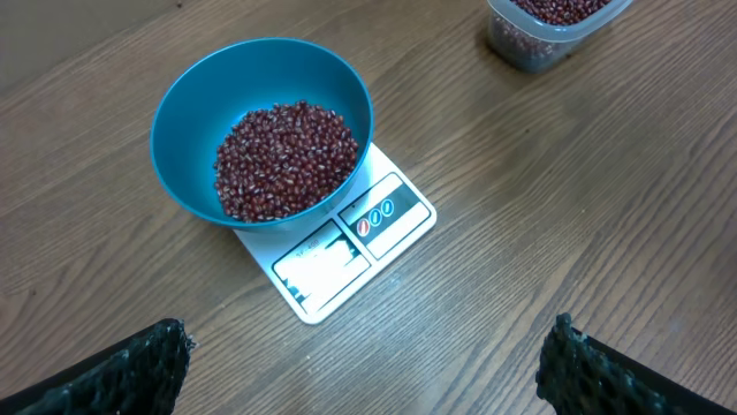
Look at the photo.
[request] how far do I still have to push forward to be even with the blue bowl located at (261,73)
[reply] 11.5 in.
[request] Is the scale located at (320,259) right of the gripper or left of it?
[reply] Left, I think.
[request] Left or right: which way must the jaws travel to line up with the blue bowl?
[reply] Left, I think.
[request] Find the distance between the scale and the camera.
[reply] Maybe 12.7 in.
